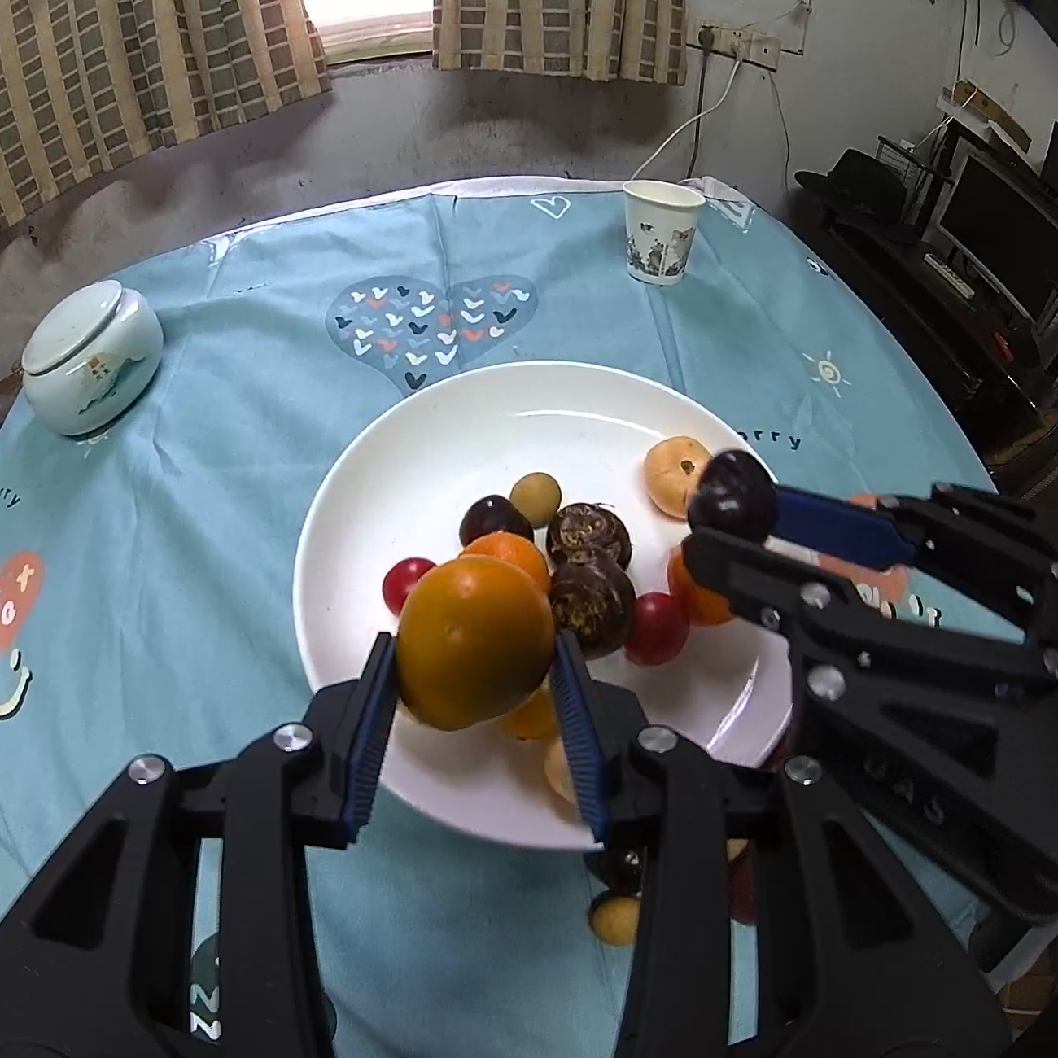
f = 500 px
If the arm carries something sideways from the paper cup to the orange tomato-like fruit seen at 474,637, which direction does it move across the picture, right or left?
Left
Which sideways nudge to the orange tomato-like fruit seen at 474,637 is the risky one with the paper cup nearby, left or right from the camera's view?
Right
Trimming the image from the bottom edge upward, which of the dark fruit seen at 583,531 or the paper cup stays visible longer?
The paper cup
